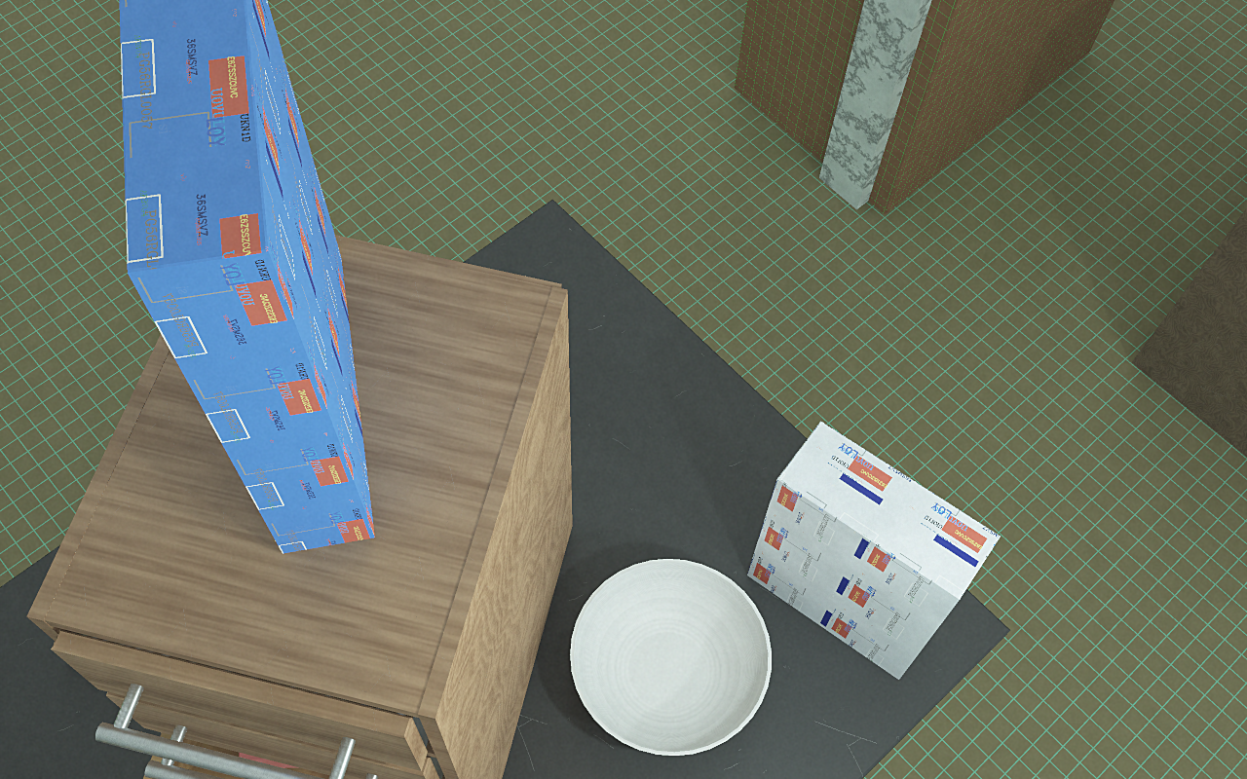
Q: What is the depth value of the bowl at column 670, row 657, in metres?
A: It's 1.141 meters away.
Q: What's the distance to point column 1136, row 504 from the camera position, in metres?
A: Estimated at 2.151 meters.
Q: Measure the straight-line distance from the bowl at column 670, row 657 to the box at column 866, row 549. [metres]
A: It's about 0.234 meters.
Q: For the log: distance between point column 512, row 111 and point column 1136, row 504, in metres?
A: They're about 1.311 meters apart.
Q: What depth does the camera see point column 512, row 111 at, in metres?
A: Somewhere near 2.502 meters.
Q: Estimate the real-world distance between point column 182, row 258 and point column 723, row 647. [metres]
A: 0.737 meters
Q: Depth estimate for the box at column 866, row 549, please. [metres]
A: Maybe 0.991 meters.
